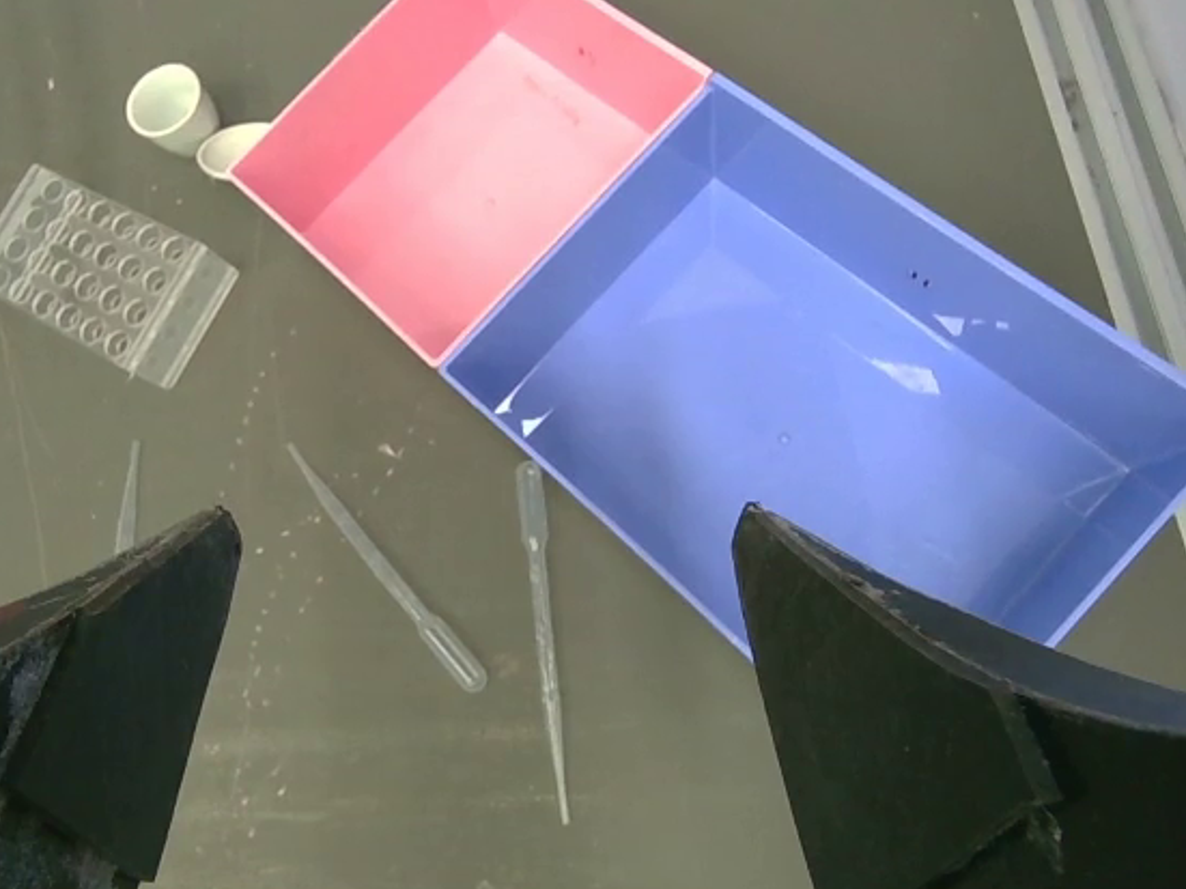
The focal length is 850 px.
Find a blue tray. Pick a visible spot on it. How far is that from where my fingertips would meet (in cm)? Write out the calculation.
Where the fingertips would meet: pixel (484, 526), depth ≈ 14.9 cm
Blue tray: pixel (756, 328), depth ≈ 38.5 cm
Ahead = object depth - fingertip depth = 38.5 - 14.9 = 23.6 cm
Right of the fingertips ≈ 11.8 cm
Down from the fingertips ≈ -5.8 cm
Total distance = sqrt(ahead^2 + right^2 + down^2) = sqrt(23.6^2 + 11.8^2 + (-5.8)^2) = 27.0 cm
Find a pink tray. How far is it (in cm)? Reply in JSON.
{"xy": [466, 130], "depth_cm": 44.8}
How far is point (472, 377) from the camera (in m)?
0.36
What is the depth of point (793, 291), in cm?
38.6
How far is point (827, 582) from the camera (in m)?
0.11
